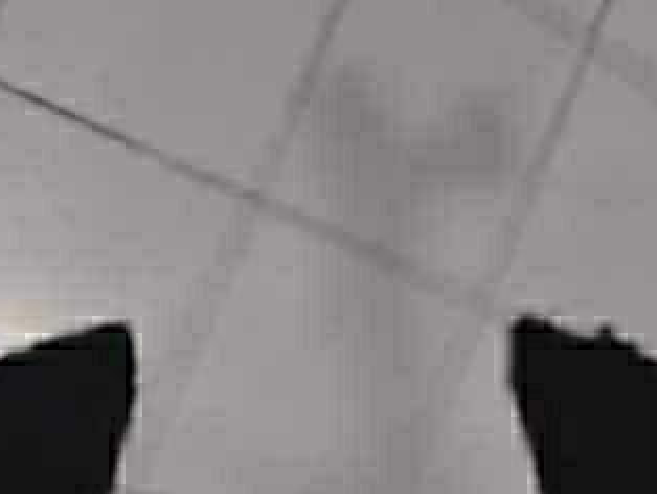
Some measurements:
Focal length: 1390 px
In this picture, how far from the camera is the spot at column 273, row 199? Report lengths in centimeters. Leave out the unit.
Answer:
114
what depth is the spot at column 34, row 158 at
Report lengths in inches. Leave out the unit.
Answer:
41
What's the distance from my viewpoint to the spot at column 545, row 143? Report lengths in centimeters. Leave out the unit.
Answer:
124
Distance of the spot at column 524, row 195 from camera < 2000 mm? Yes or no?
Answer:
yes
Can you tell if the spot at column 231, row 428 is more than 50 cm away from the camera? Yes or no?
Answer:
yes
